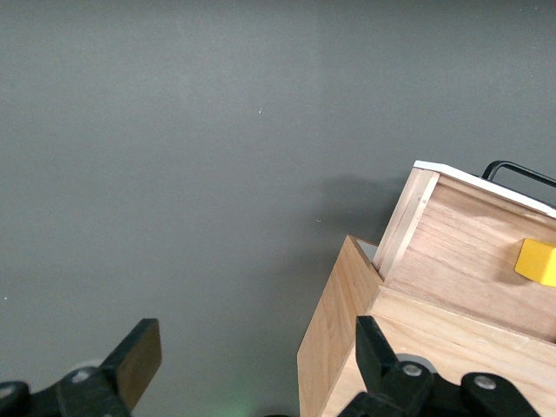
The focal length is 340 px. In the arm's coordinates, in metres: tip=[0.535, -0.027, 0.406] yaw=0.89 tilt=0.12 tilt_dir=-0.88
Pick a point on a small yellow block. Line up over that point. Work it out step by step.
Small yellow block: at (535, 264)
Where the gripper would land: (280, 197)
Gap right in the picture: about 0.326 m
Gap up in the picture: about -0.063 m
Picture right, in the arm's axes = (cos(yaw), sin(yaw)) = (cos(0.89), sin(0.89)) = (0.629, 0.777)
Picture up, in the arm's axes = (-sin(yaw), cos(yaw)) = (-0.777, 0.629)
Move = gap right * picture right + gap up * picture up = 0.326 * (0.629, 0.777) + (-0.063) * (-0.777, 0.629) = (0.254, 0.214) m
Target = tip + move = (0.535, -0.027) + (0.254, 0.214) = (0.789, 0.187) m
Length of the move = sqrt(0.254^2 + 0.214^2) = 0.332 m
Lined up before moving (within 0.02 m)? 0.332 >= 0.02, so no
